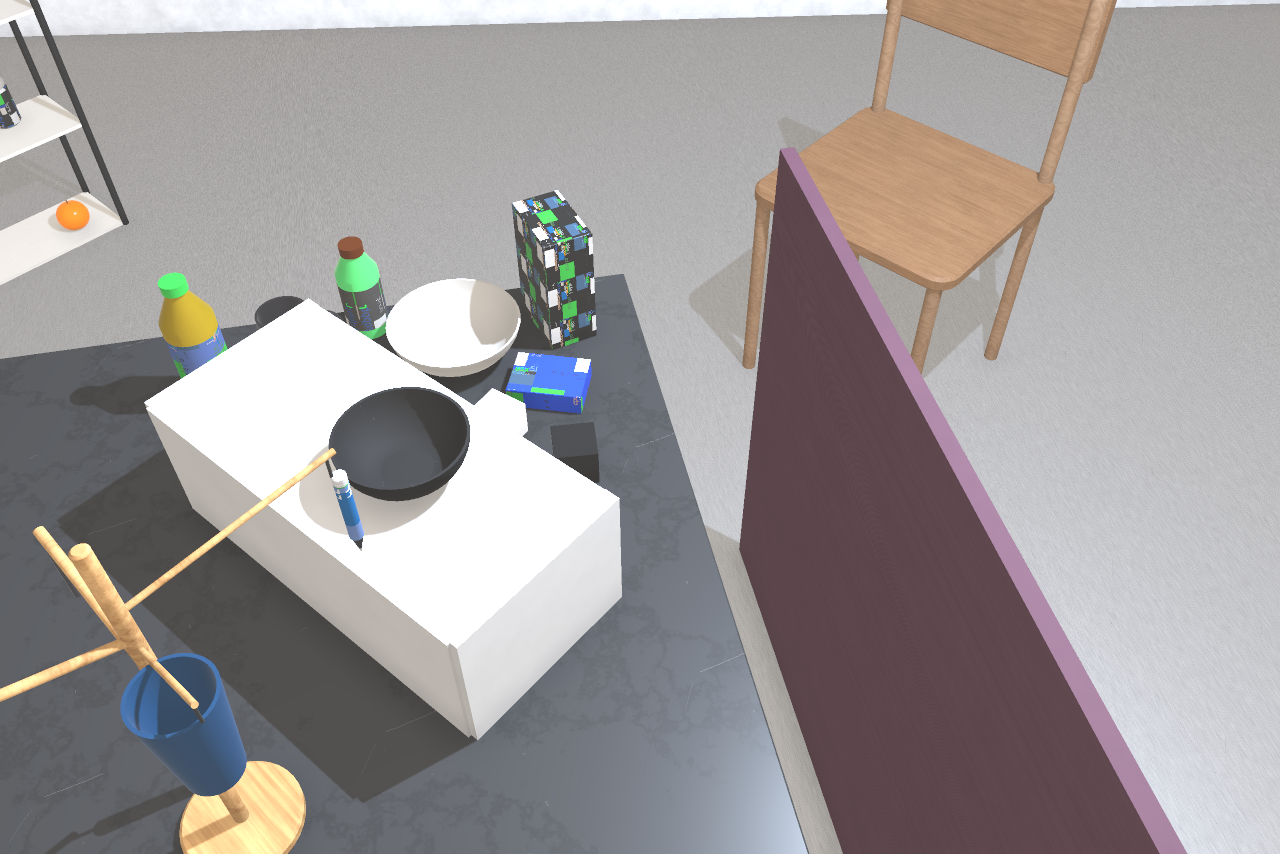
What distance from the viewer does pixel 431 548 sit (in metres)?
1.015

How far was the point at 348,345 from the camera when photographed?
3.950ft

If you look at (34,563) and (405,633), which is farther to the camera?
(34,563)

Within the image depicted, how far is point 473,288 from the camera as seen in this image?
1457 mm

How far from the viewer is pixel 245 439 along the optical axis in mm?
1109

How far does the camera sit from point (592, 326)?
4.723ft

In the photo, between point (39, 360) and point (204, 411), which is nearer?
point (204, 411)

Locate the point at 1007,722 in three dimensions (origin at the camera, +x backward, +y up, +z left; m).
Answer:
(-1.044, -0.278, -0.345)

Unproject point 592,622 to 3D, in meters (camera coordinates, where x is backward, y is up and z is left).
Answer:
(-1.144, -0.201, 0.049)

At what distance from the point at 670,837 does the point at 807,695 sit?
2.641 feet

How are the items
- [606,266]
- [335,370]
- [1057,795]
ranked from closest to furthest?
1. [1057,795]
2. [335,370]
3. [606,266]

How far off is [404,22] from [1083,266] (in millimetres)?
2180

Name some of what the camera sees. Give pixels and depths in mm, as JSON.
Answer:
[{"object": "marker", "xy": [348, 507], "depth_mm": 871}, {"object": "bowl", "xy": [453, 326], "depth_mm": 1460}]

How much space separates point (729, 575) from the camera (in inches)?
80.89

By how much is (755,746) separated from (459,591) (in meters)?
0.321

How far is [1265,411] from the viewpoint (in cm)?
233.9

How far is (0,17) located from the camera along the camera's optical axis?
92.96 inches

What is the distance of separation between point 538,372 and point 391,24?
254.1cm
